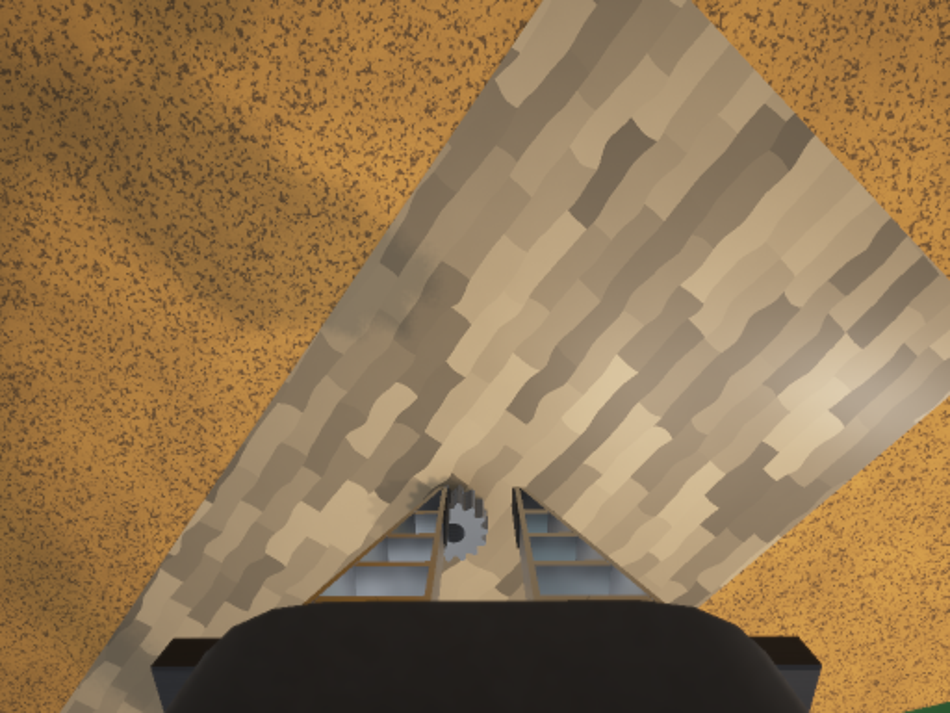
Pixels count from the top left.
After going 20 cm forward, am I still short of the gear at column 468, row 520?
No

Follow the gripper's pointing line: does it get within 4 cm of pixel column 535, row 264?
No

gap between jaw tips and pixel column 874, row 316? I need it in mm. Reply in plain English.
From the fingertips, the distance to pixel column 874, row 316 comes to 239 mm.

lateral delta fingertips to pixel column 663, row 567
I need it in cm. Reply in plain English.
With respect to the gripper tips, the lateral displacement of pixel column 663, row 567 is 12 cm to the right.

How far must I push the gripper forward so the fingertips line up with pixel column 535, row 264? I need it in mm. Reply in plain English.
The gripper's remaining advance to be level with pixel column 535, row 264 is 93 mm.

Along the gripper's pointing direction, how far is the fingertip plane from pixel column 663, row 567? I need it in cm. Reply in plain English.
Along the gripper's pointing direction, pixel column 663, row 567 lies ahead of the fingertips by 10 cm.

